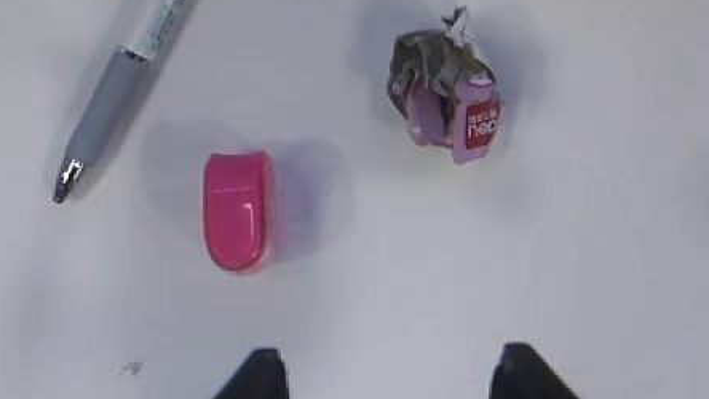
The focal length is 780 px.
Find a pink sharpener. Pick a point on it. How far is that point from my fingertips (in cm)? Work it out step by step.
Where the fingertips would meet: at (385, 368), depth ≈ 12.1 cm
Pink sharpener: at (238, 179), depth ≈ 24.0 cm
Forward = object depth - fingertip depth = 24.0 - 12.1 = 11.9 cm
Right of the fingertips ≈ -4.6 cm
Down from the fingertips ≈ -3.3 cm
Straight-line distance = √(forward² + right² + down²) = √(11.9² + (-4.6)² + (-3.3)²) = 13.2 cm
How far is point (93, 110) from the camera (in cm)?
26.0
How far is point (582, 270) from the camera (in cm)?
27.6
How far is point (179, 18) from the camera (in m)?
0.270
